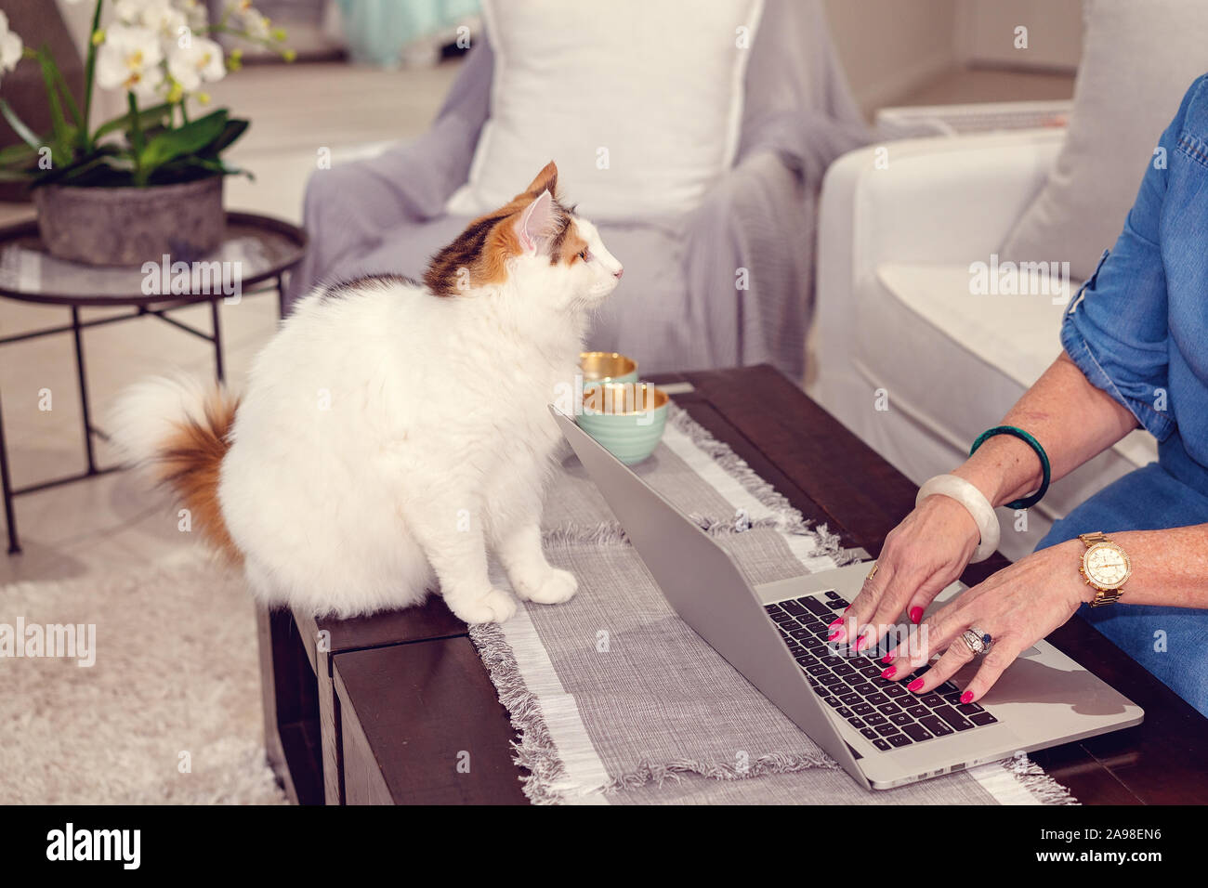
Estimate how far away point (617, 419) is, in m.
1.286
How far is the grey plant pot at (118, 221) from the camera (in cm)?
198.3
